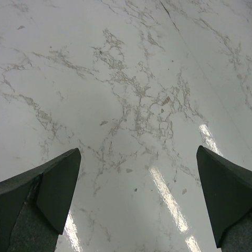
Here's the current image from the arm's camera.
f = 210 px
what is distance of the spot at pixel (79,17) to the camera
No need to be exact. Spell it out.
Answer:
forty-one centimetres
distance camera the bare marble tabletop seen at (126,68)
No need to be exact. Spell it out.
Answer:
forty centimetres
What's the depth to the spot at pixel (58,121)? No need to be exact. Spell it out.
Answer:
thirty-five centimetres
